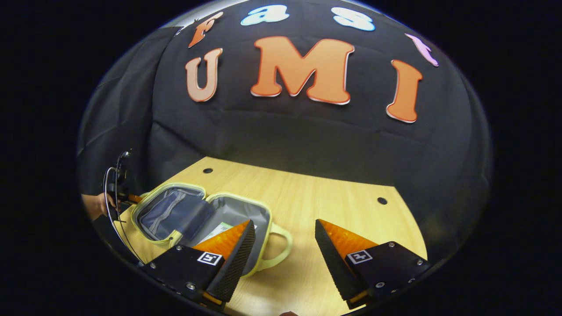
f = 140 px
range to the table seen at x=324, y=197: 20.7 inches
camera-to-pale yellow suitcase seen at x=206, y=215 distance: 13.7 inches
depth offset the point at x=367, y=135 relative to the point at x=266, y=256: 6.8 inches
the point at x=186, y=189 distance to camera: 16.3 inches
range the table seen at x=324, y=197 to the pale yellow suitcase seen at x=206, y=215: 17.0 inches
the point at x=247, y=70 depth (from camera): 16.9 inches
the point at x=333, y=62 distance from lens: 13.3 inches
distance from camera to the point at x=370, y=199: 19.8 inches
